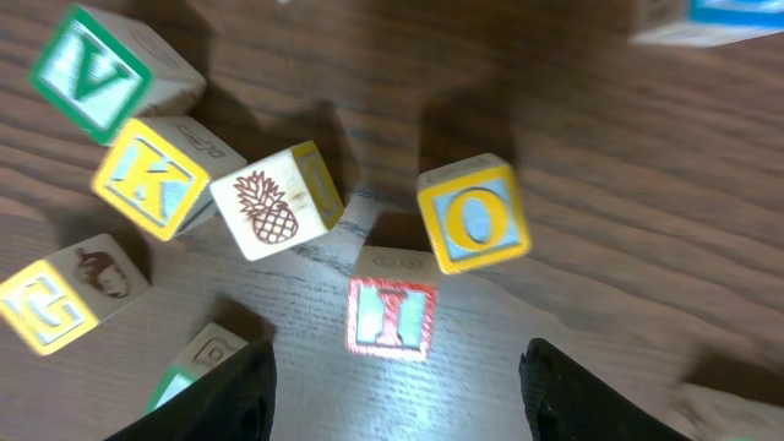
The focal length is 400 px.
the pineapple cube at column 278, row 201 how wide
Roughly is fine. Tell me briefly.

4 cm or so.

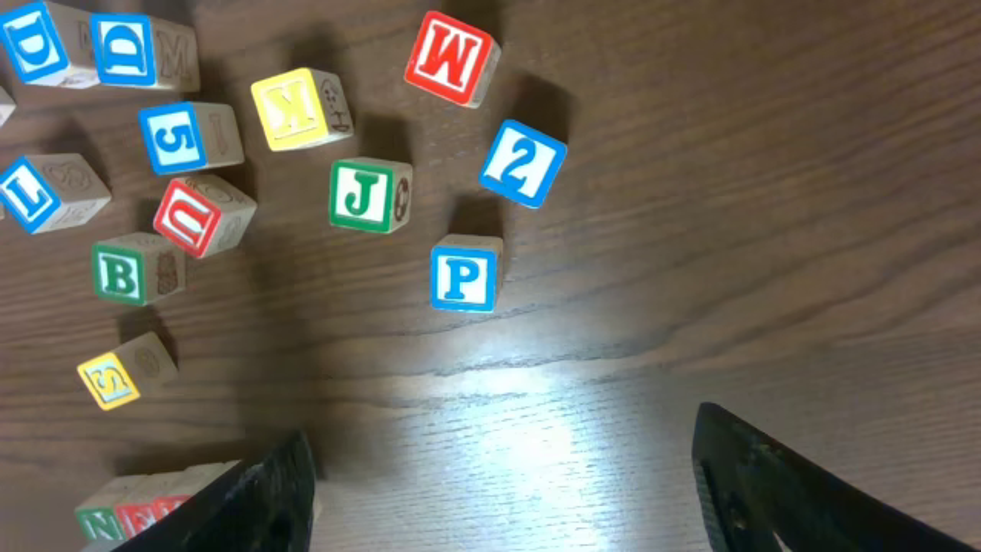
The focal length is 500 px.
the yellow-faced cube at column 301, row 105 how wide
Roughly is fine. Tell me briefly.

4 cm or so.

